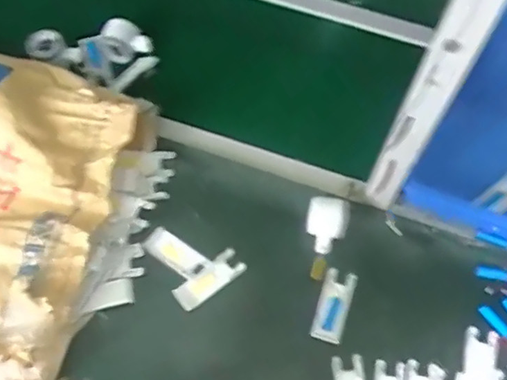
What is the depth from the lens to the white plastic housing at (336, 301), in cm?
78.8
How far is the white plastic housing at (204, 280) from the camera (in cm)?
80.4
